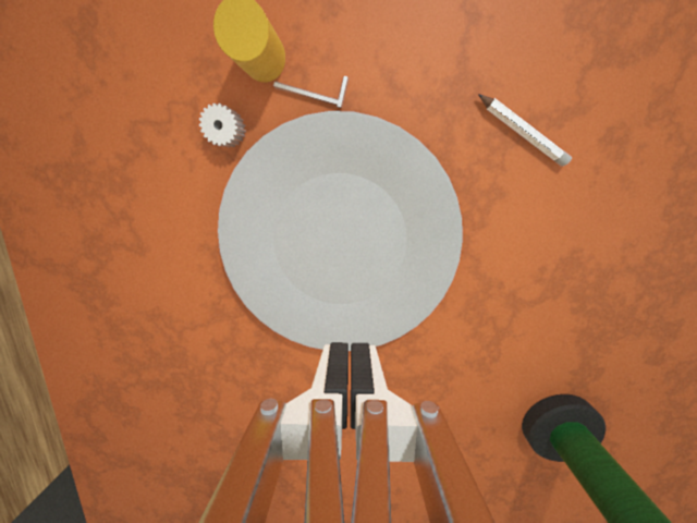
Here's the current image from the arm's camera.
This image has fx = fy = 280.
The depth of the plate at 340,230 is 293 mm.
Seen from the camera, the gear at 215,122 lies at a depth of 254 mm.
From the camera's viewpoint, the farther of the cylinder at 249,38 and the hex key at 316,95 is the hex key.
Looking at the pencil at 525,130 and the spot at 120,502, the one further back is the spot at 120,502.
